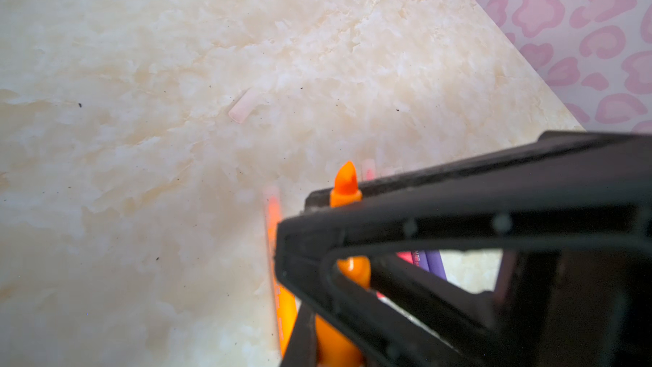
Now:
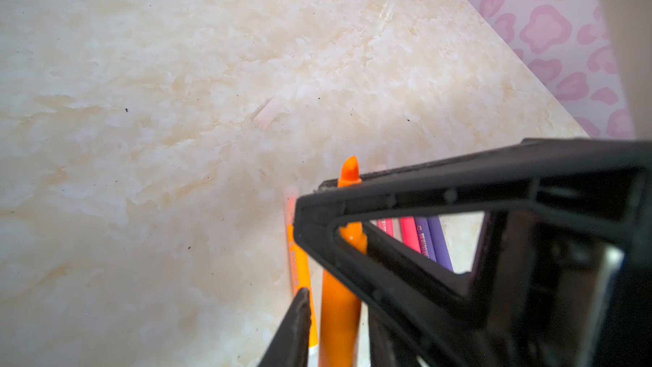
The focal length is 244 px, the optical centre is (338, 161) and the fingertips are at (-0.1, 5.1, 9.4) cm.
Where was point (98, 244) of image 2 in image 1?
[50, 260]
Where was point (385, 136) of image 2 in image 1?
[373, 128]
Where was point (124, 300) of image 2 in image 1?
[82, 321]
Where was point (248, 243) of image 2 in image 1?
[224, 250]
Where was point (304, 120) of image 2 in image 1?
[285, 113]
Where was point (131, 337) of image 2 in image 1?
[91, 363]
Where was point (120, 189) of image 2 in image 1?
[75, 196]
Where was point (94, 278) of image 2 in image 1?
[46, 300]
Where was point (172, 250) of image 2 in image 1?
[137, 263]
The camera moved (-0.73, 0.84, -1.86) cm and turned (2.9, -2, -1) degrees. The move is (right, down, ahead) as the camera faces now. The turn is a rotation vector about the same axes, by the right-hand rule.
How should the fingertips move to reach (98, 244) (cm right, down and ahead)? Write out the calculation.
In image 1: (50, 260)
Lens distortion: small
With the camera's turn undone = (50, 260) rotated by (-2.9, 2, 1) degrees = (62, 265)
Shift in x = 62 - 98 = -36 px
Pixels from centre = 62 - 338 = -276 px
Depth = (focal length * move right - pixels from centre * move ahead) / shift = (244 * (-0.73) - (-276) * (-1.86)) / (-36) = (-178.12 - 513.36) / (-36) = -691.48 / (-36) = 19.2 cm
Right of the camera ~ -18.9 cm
Down from the camera ~ 6.1 cm
From the fingertips = (right, down, depth) - fingertips = (-18.9, 6.1, 19.2) - (-0.1, 5.1, 9.4) = (-18.8, 1.0, 9.8) cm
Between the fingers? no
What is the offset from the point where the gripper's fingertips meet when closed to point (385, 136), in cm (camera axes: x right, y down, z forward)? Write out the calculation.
In image 1: (373, 128)
Lens distortion: small
With the camera's turn undone = (373, 128) rotated by (-2.9, 2, 1) degrees = (382, 141)
Shift in y = 141 - 136 = 5 px, too small to triangulate
Depth ~ 32.4 cm
Right of the camera ~ 6.3 cm
Down from the camera ~ -3.1 cm
From the fingertips = (right, down, depth) - fingertips = (6.3, -3.1, 32.4) - (-0.1, 5.1, 9.4) = (6.4, -8.2, 23.0) cm
Between the fingers? no
